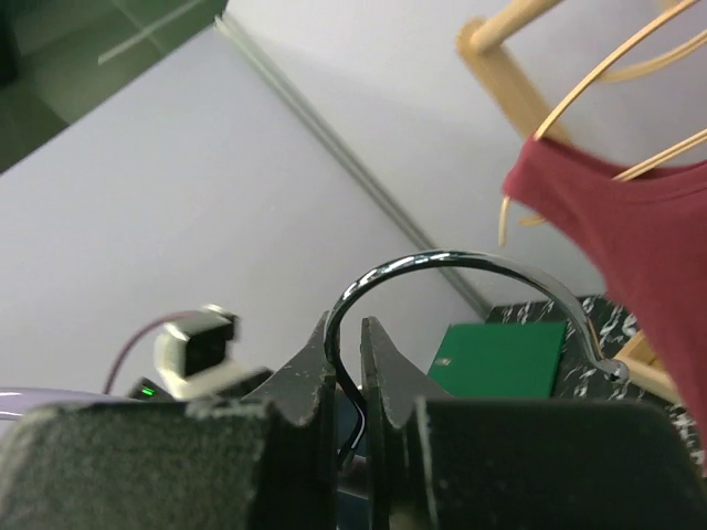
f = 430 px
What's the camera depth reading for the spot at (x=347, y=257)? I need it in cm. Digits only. 97.4
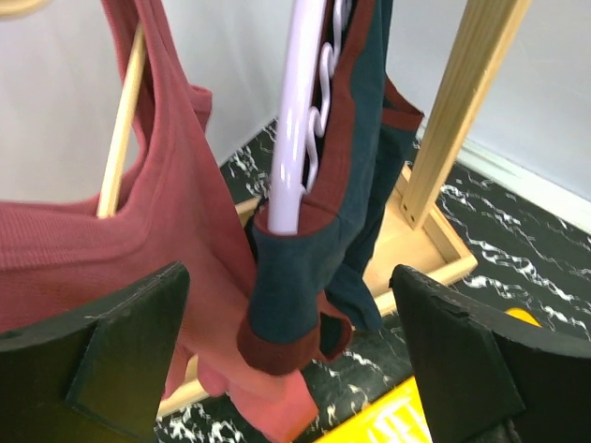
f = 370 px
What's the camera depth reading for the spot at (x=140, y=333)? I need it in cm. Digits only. 10.3
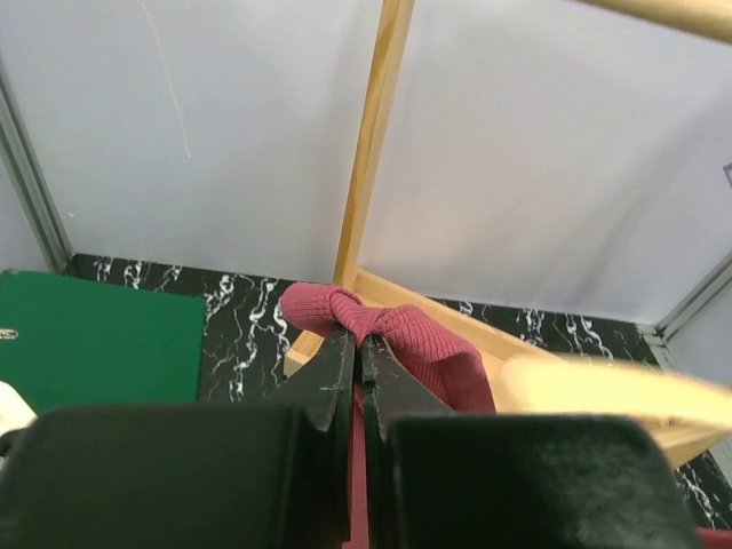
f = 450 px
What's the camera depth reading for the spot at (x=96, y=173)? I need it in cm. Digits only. 67.4
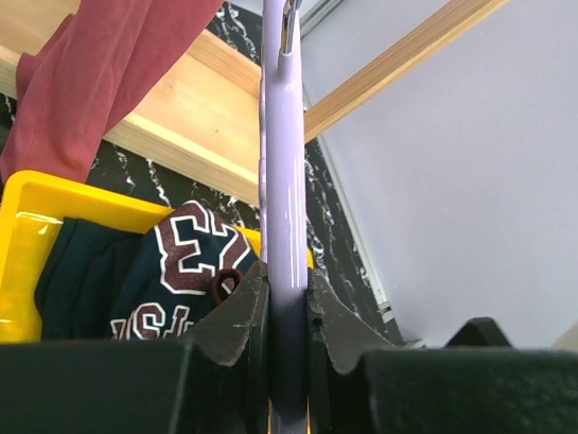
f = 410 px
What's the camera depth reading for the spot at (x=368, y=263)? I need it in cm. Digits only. 80.3
